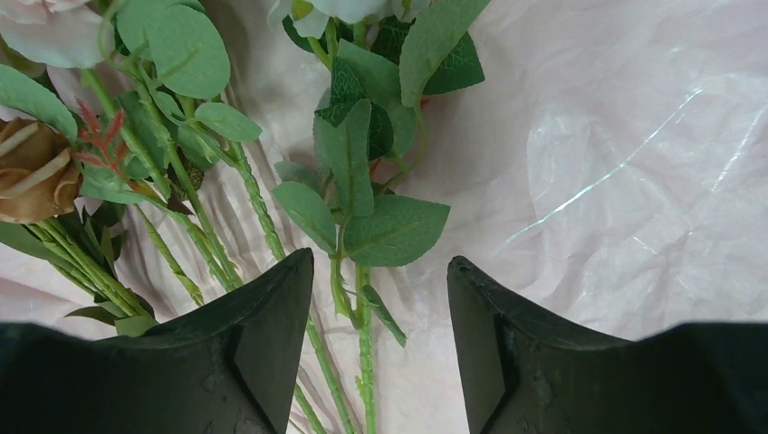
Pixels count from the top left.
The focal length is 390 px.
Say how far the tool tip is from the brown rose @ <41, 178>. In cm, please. 12.6
